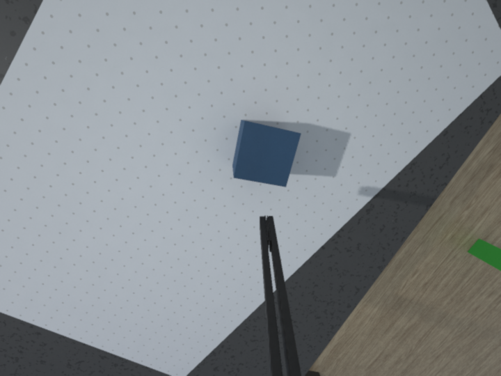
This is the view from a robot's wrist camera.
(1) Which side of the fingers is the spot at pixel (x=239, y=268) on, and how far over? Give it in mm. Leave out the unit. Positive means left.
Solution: 25
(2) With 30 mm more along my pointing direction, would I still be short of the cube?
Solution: yes
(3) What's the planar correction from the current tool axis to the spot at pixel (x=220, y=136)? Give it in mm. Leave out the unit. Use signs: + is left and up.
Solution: 41, 40
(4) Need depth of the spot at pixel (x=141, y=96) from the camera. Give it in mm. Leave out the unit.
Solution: 186
